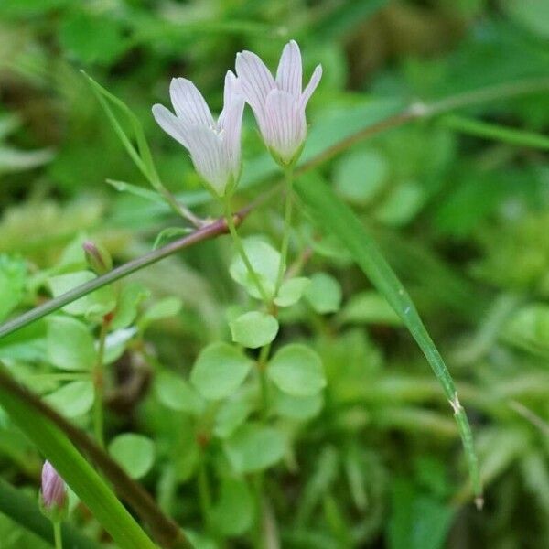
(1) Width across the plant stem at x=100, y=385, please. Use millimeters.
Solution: Approximately 1 mm.
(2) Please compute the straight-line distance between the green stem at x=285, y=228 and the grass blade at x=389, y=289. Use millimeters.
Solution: approx 13 mm
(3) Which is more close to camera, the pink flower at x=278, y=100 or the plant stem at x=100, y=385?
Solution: The pink flower, it seems.
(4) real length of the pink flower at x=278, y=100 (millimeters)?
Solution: Estimated 12 mm.
